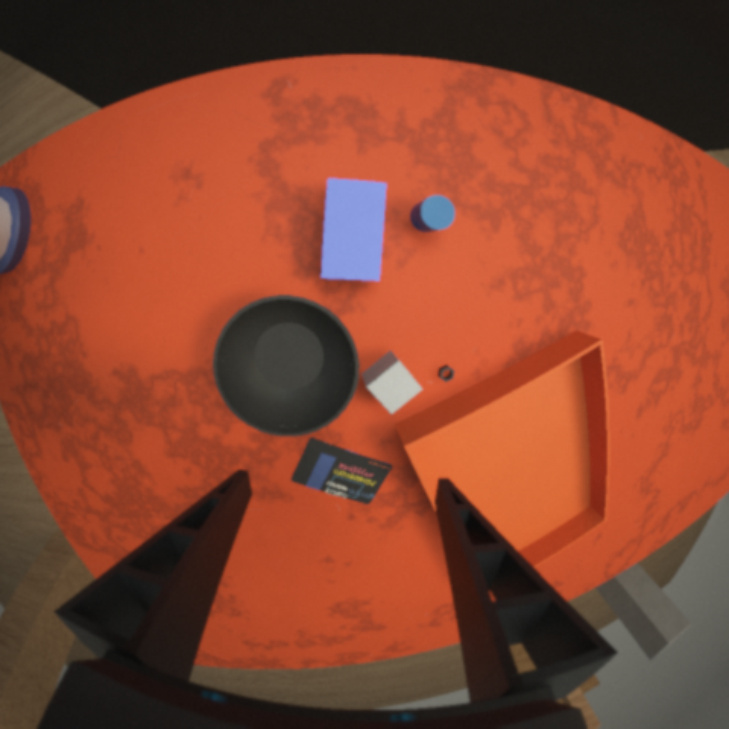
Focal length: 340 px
The remaining forward travel before the fingers are even with pixel column 594, row 523 is 172 mm.
Seen from the camera, the card lies at a depth of 311 mm.
The alignment correction needed for pixel column 594, row 523 in the gripper's own frame is 324 mm to the right and 234 mm down.
The lateral offset of the nut from the gripper fingertips is 74 mm to the right.
The Euclidean distance from the gripper fingertips to the block at column 353, row 230 is 168 mm.
To center the cube at column 391, row 381 on the tool axis, the gripper moves 27 mm to the right and 1 mm up.
